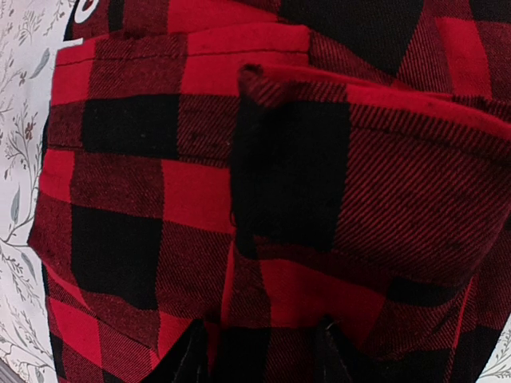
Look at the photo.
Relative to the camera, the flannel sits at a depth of 0.085 metres.
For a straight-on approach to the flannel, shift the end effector 0.021 metres left and 0.051 metres up.
